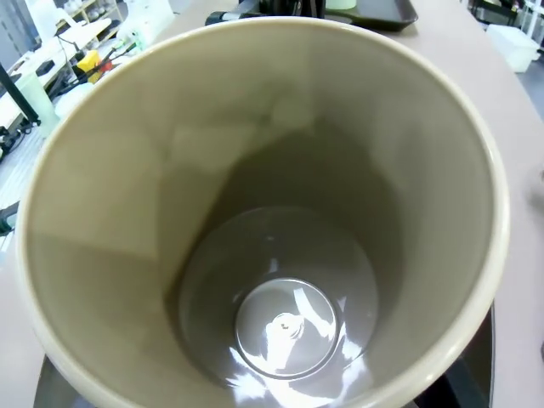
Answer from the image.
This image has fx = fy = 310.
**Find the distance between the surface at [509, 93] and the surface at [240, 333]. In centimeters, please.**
About 38.8 cm

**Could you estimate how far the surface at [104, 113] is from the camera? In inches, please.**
About 4.0 in

